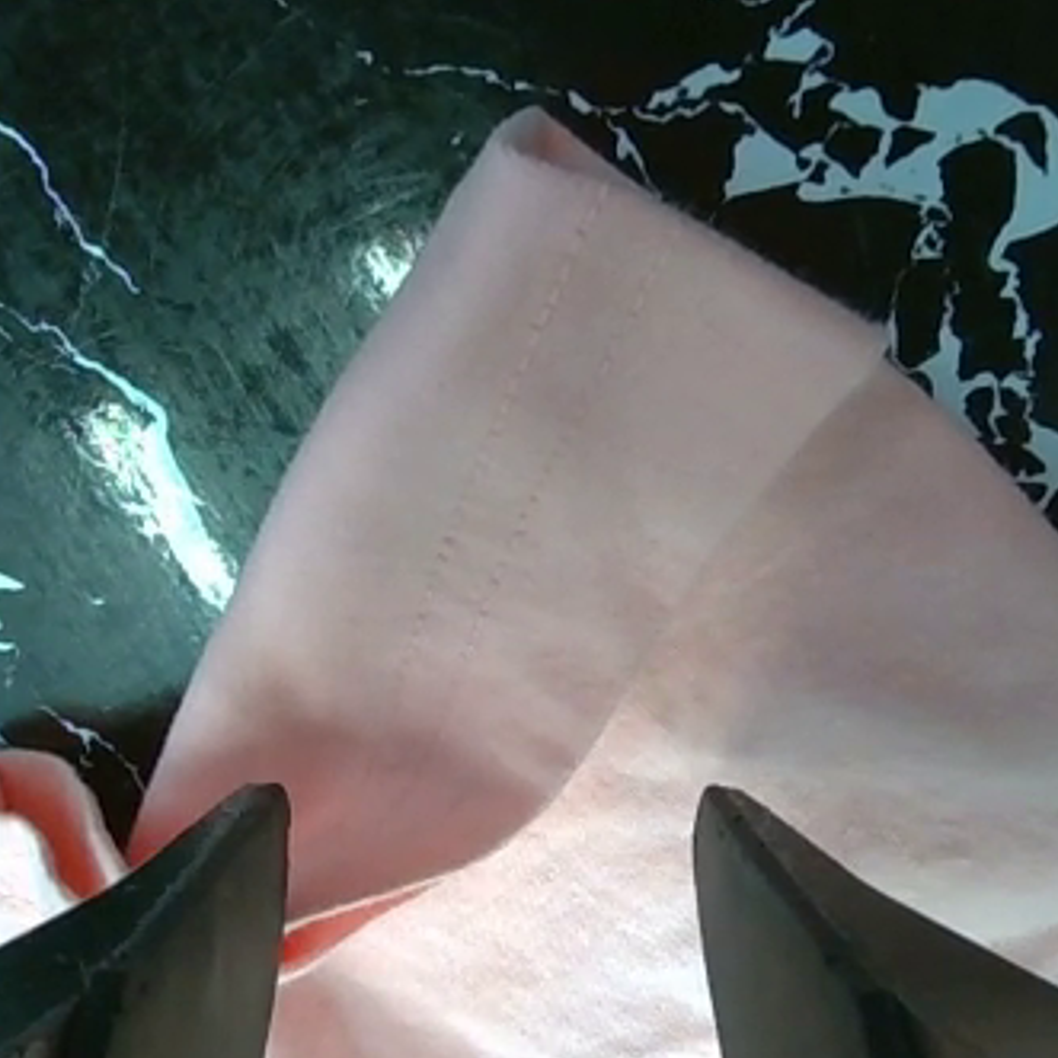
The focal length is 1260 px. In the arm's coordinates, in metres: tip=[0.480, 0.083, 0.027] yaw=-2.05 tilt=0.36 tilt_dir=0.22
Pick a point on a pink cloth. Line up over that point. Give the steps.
Pink cloth: at (621, 538)
Where the gripper would land: (504, 772)
Error right in the picture ≈ 0.014 m
Error up in the picture ≈ 0.034 m
Picture right, in the arm's axes = (cos(yaw), sin(yaw)) = (cos(-2.05), sin(-2.05)) = (-0.461, -0.887)
Picture up, in the arm's axes = (-sin(yaw), cos(yaw)) = (0.887, -0.461)
Move = error right * picture right + error up * picture up = 0.014 * (-0.461, -0.887) + 0.034 * (0.887, -0.461) = (0.024, -0.028) m
Target = tip + move = (0.480, 0.083) + (0.024, -0.028) = (0.504, 0.055) m
Length of the move = sqrt(0.024^2 + (-0.028)^2) = 0.037 m
Already lined up (within 0.02 m)? 0.037 >= 0.02, so no
